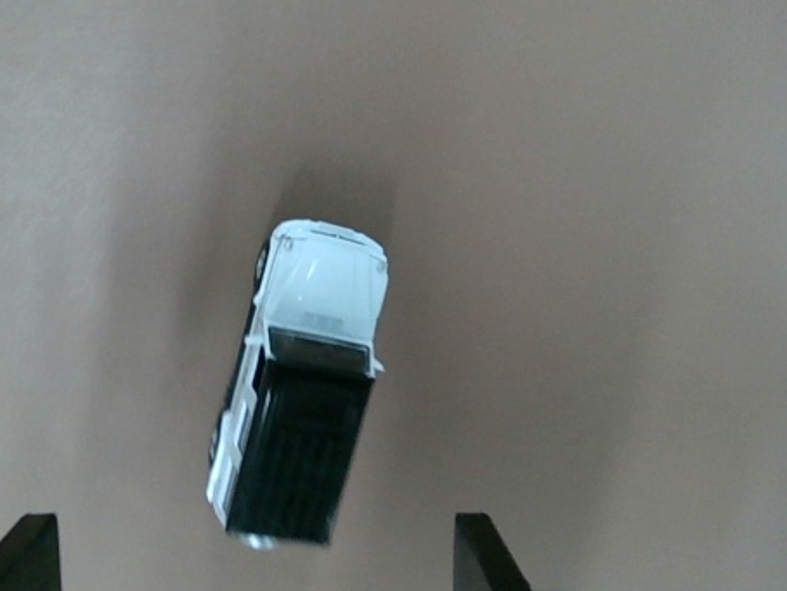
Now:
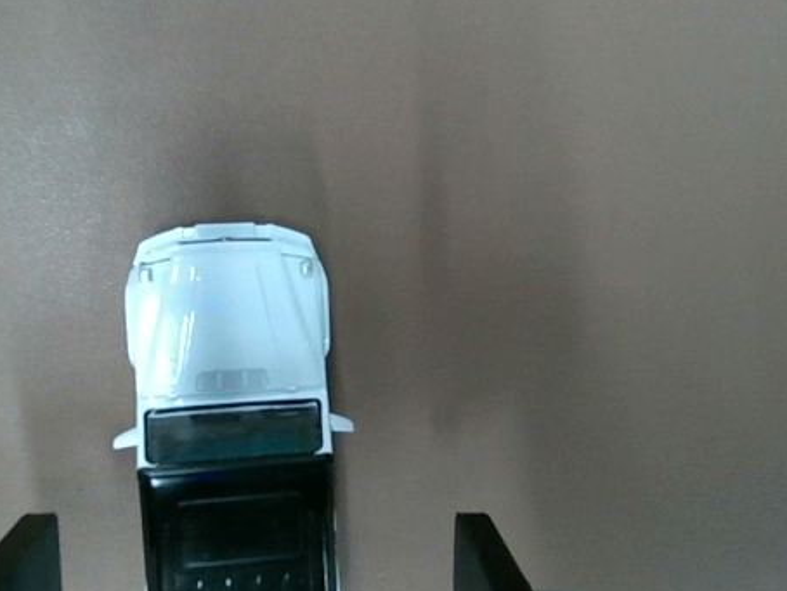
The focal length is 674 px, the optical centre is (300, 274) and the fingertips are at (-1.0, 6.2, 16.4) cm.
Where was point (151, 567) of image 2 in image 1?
[254, 416]
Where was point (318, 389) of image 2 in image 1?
[368, 340]
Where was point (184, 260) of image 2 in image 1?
[312, 243]
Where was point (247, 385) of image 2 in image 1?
[330, 327]
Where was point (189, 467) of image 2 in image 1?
[292, 364]
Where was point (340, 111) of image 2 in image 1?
[417, 173]
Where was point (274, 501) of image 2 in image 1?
[336, 397]
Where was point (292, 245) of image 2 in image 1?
[375, 251]
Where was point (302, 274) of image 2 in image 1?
[377, 270]
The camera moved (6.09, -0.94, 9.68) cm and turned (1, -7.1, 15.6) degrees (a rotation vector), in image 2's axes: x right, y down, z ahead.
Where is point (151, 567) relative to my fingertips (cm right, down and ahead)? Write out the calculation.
Same point in image 1: (254, 416)
Lens distortion: small
With the camera's turn undone = (254, 416) rotated by (-1, 7.1, -15.6) degrees = (378, 424)
Shift in x = 378 − 151 = 227 px
Pixels from centre = 378 − 300 = 78 px
Depth = (focal length × move right − pixels from centre × move ahead) / shift = (674 × 6.09 − 78 × 9.68) / 227 = (4104.66 − 755.04) / 227 = 3349.62 / 227 = 14.8 cm
Right of the camera = (x − centre x) × depth / focal length = (151 − 300) × 14.8 / 674 = -3.3 cm
Down from the camera = (y − centre y) × depth / focal length = (567 − 274) × 14.8 / 674 = 6.4 cm
From the fingertips = (right, down, depth) − fingertips = (-3.3, 6.4, 14.8) − (-1.0, 6.2, 16.4) = (-2.3, 0.2, -1.6) cm
Between the fingers? maybe
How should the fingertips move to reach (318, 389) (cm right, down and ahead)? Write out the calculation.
Same point in image 1: (368, 340)
Lens distortion: small
With the camera's turn undone = (368, 340) rotated by (-1, 7.1, -15.6) degrees = (470, 321)
Shift in x = 470 − 318 = 152 px
Pixels from centre = 470 − 300 = 170 px
Depth = (focal length × move right − pixels from centre × move ahead) / shift = (674 × 6.09 − 170 × 9.68) / 152 = (4104.66 − 1645.6) / 152 = 2459.06 / 152 = 16.2 cm
Right of the camera = (x − centre x) × depth / focal length = (318 − 300) × 16.2 / 674 = 0.4 cm
Down from the camera = (y − centre y) × depth / focal length = (389 − 274) × 16.2 / 674 = 2.8 cm
From the fingertips = (right, down, depth) − fingertips = (0.4, 2.8, 16.2) − (-1.0, 6.2, 16.4) = (1.4, -3.4, -0.2) cm
Between the fingers? no
